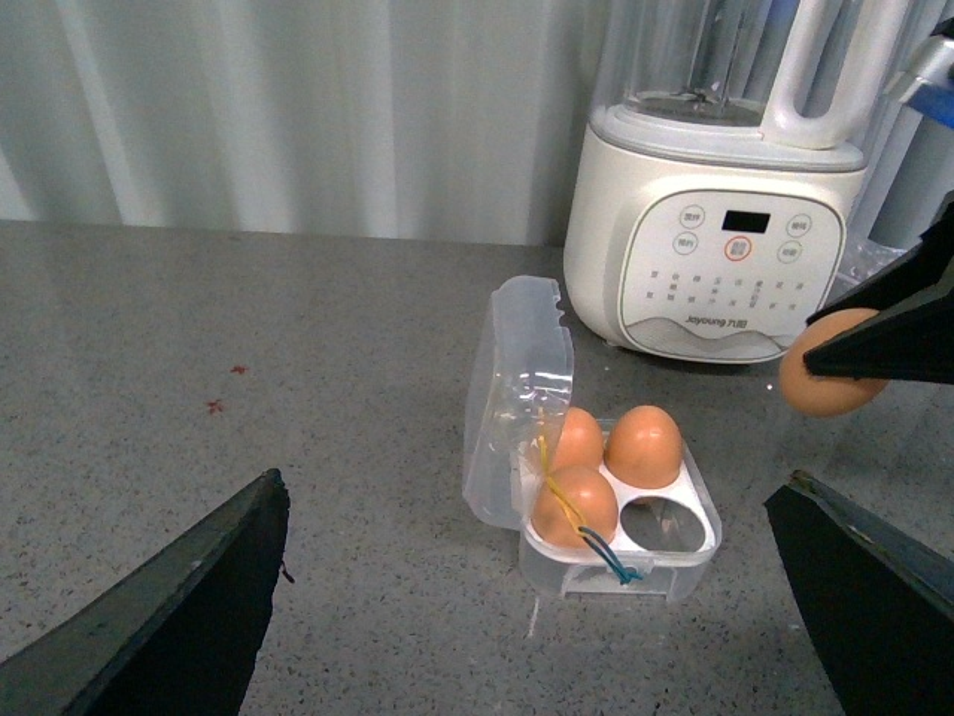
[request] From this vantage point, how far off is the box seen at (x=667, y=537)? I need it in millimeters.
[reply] 294 mm.
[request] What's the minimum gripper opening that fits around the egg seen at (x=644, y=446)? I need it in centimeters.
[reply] 3.9 cm.
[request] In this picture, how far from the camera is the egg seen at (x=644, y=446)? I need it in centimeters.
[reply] 31.0 cm.
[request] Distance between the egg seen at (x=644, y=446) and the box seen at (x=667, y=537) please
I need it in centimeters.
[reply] 4.6 cm.
